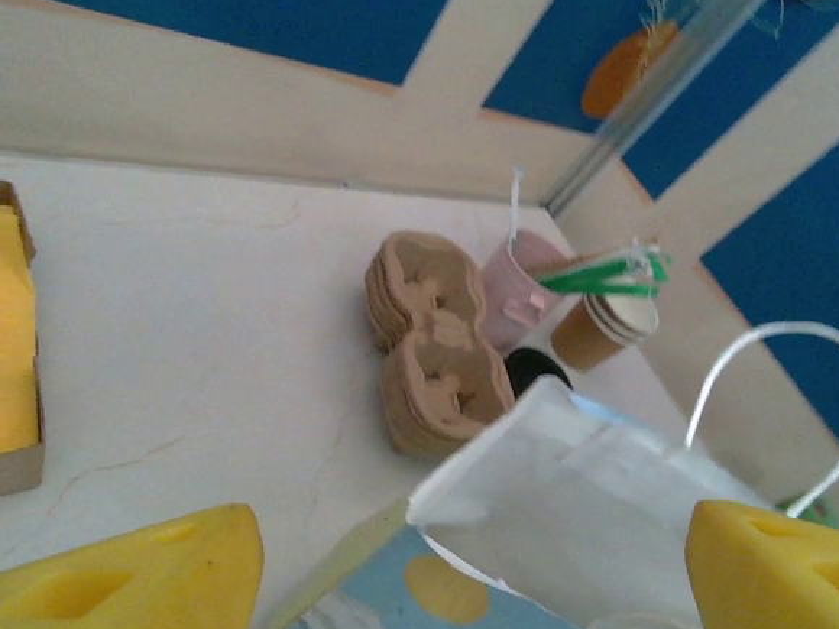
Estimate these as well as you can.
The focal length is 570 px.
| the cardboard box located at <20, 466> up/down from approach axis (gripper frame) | 14 cm down |
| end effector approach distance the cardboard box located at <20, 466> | 18 cm |
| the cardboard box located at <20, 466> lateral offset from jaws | 25 cm to the left |
